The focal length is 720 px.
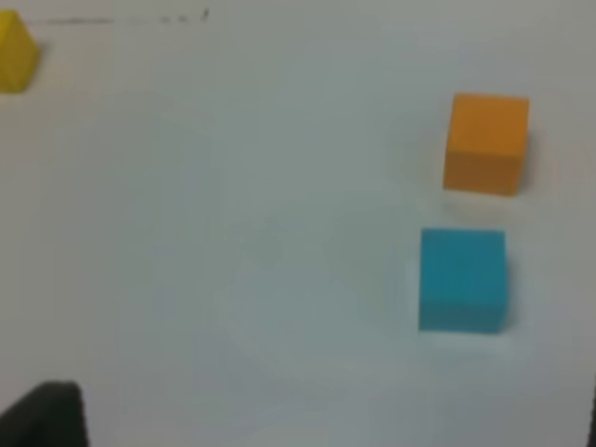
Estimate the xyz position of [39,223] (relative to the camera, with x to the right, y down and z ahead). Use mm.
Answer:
(-157, 0, 442)

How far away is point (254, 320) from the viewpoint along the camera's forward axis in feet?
1.27

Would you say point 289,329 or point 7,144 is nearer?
point 289,329

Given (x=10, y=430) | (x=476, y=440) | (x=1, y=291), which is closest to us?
(x=10, y=430)

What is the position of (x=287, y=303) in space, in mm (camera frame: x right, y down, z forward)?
(-6, 44, 390)

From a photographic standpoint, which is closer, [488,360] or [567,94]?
[488,360]

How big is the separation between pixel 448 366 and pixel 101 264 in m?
0.20

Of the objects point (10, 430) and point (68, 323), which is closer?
point (10, 430)

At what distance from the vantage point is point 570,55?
0.47 metres

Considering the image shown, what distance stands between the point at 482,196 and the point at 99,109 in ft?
0.85

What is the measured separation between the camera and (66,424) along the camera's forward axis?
0.11 m

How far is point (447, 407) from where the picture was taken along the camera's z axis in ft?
1.15

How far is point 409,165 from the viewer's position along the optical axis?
17.05 inches

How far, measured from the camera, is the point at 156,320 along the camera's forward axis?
394 millimetres

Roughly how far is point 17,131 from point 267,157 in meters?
0.18

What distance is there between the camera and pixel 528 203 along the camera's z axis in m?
0.41

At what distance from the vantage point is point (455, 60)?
0.48m

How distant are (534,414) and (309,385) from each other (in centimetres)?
10.9

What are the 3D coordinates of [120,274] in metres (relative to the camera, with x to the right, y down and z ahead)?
(-0.102, 0.029, 0.414)

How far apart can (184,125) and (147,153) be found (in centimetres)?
3.1

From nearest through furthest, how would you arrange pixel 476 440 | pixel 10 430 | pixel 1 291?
pixel 10 430
pixel 476 440
pixel 1 291

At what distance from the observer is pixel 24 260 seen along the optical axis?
42.8cm

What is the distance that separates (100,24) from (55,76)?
0.06 meters
